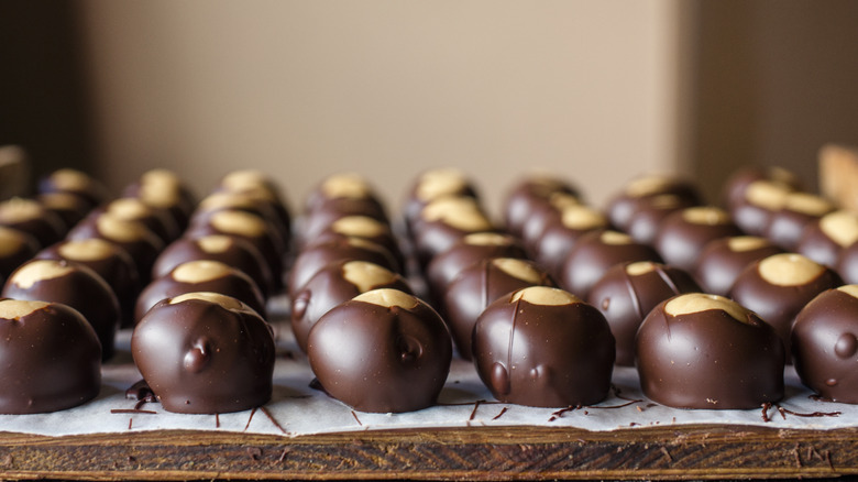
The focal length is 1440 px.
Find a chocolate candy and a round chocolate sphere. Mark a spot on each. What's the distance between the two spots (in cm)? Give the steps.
Chocolate candy: pixel (543, 349), depth ≈ 30.3 cm
Round chocolate sphere: pixel (708, 354), depth ≈ 29.9 cm
Difference across the image ≈ 3.4 cm
Depth difference = 30.3 − 29.9 = 0.4 cm
Straight-line distance = √(difference across the image² + depth difference²) = √(3.4² + 0.4²) = 3.4 cm
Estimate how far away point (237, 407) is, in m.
0.302
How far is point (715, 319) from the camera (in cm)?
30.3
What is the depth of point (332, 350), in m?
0.303
